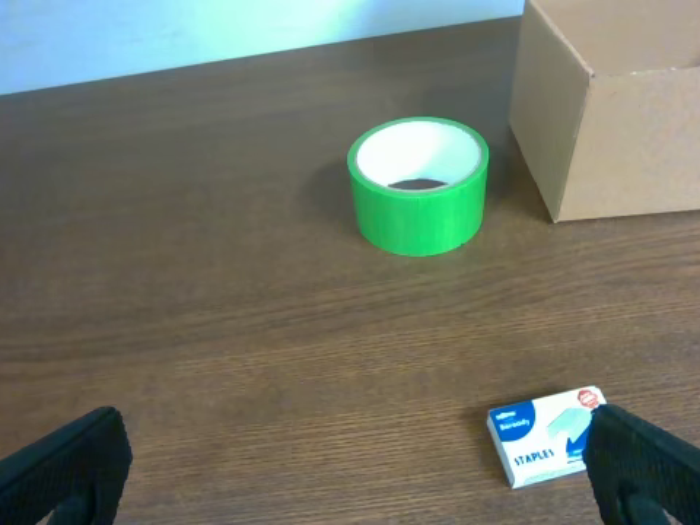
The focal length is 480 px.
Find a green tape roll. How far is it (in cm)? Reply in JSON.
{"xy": [417, 223], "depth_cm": 28.9}
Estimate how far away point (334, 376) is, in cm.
25.5
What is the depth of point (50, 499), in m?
0.072
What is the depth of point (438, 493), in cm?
20.9
